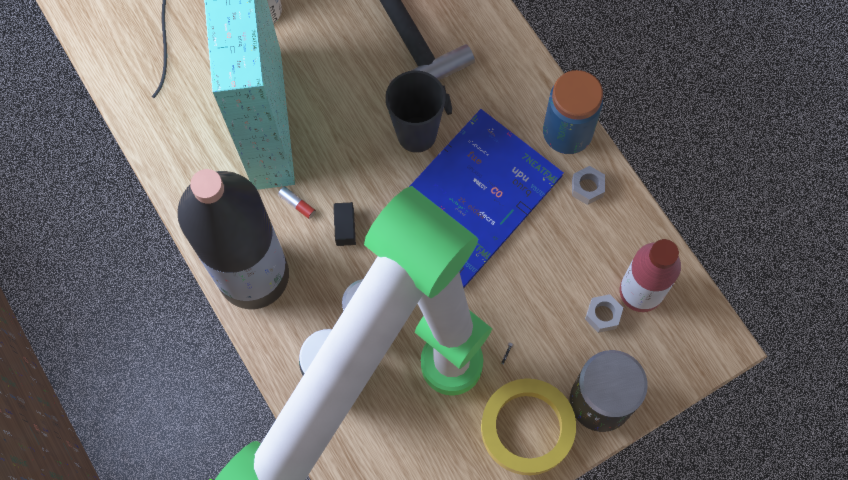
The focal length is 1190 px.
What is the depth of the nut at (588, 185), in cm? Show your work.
Physical span ≈ 4.8 cm
Endpoints: (588, 166), (588, 204)
Apparent span = 204 - 166 = 38 px
Distance from the camera = focal length · physical span / apparent span = 1190 · 4.8 / 38 = 150.3 cm
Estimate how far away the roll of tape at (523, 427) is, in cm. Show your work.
Physical span ≈ 10.8 cm
Endpoints: (481, 427), (575, 427)
Apparent span = 575 - 481 = 94 px
Distance from the camera = focal length · physical span / apparent span = 1190 · 10.8 / 94 = 136.7 cm
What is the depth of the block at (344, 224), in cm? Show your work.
Physical span ≈ 5.1 cm
Endpoints: (343, 203), (345, 245)
Apparent span = √((345 - 343)² + (245 - 203)²) = 42 px
Distance from the camera = focal length · physical span / apparent span = 1190 · 5.1 / 42 = 144.5 cm
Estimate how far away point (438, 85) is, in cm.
140.4
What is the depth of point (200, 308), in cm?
208.2
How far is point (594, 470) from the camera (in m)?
1.987
